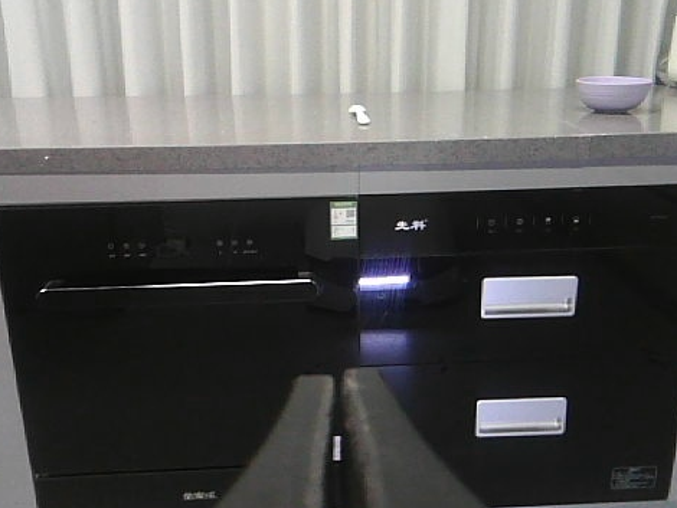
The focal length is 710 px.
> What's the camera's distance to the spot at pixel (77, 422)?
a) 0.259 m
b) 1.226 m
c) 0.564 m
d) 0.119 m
b
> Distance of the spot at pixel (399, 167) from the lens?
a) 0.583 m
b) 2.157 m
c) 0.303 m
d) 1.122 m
d
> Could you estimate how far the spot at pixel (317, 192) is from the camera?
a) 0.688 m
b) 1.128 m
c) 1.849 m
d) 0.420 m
b
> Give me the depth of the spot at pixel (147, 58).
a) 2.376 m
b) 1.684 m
b
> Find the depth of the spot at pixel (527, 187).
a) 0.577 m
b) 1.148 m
b
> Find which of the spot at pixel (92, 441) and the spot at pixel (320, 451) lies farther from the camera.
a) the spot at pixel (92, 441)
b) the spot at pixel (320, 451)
a
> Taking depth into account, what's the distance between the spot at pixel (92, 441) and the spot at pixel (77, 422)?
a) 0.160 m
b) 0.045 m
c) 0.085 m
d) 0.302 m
b
